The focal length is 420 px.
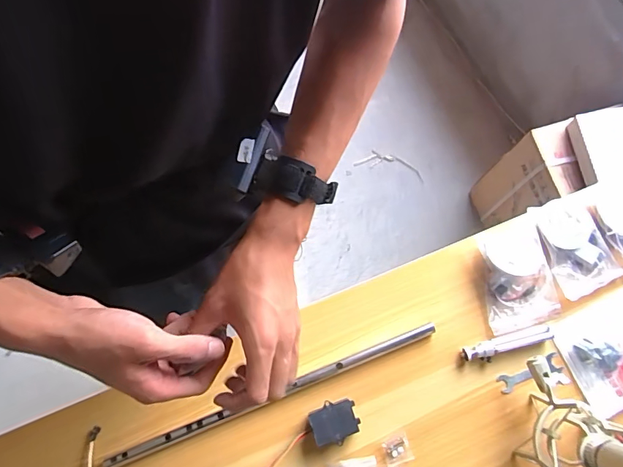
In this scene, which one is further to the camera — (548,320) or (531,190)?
(531,190)

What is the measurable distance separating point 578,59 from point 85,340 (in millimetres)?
1340

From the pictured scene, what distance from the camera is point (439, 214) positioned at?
1369 millimetres

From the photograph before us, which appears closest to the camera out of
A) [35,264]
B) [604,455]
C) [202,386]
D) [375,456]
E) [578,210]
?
[35,264]

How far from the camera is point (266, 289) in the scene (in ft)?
1.17

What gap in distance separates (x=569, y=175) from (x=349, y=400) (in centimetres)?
75.8

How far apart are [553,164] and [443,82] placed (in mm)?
628

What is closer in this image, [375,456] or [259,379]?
[259,379]

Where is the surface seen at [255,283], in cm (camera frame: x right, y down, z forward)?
(-4.6, 4.2, 35.5)

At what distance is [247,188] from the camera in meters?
0.38

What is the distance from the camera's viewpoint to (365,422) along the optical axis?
0.59 metres

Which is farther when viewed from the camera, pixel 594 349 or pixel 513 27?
pixel 513 27

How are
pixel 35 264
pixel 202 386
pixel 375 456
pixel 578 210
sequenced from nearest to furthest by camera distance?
pixel 35 264 < pixel 202 386 < pixel 375 456 < pixel 578 210

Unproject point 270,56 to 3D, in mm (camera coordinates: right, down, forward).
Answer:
(-29, -128, 305)

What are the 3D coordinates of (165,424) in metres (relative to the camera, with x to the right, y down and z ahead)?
(-0.196, 0.259, 0.591)

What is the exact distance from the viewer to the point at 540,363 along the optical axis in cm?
56.3

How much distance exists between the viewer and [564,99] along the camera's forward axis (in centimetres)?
120.9

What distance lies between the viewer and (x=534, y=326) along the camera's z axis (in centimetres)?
62.7

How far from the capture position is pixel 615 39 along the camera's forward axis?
1.00m

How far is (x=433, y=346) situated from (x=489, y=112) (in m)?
1.09

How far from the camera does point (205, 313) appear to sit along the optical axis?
0.36 m

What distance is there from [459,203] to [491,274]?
775 mm

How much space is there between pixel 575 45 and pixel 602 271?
808 mm
